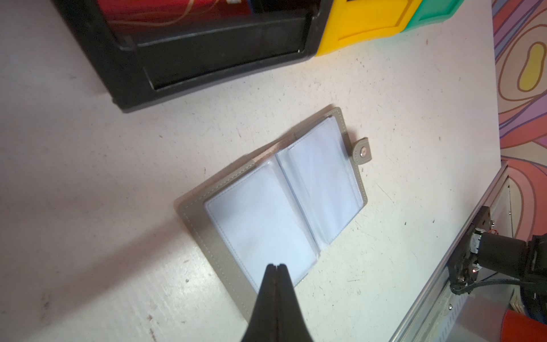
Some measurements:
How far is the card holder at (284, 201) from where the picture was taken? I need it in inches.
Answer:
5.9 in
Along the viewing direction, how far away is the spot at (225, 48)? I need it in inches.
Answer:
3.6 in
Tell me the distance from the viewpoint to the spot at (172, 91). I need it in inches.
Answer:
3.5 in
i need the depth for the spot at (327, 328)
I need it in inches.
Answer:
7.5 in
Distance of the spot at (173, 298) from the lens? I need it in inches.
Answer:
4.7 in
